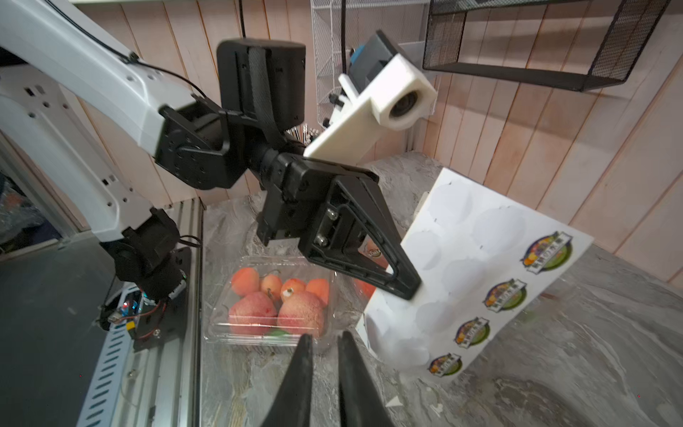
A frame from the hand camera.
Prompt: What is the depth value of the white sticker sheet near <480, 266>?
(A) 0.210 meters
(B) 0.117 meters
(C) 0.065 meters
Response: (B) 0.117 meters

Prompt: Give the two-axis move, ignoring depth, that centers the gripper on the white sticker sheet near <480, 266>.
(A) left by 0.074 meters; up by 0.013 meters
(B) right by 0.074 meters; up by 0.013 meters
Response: (B) right by 0.074 meters; up by 0.013 meters

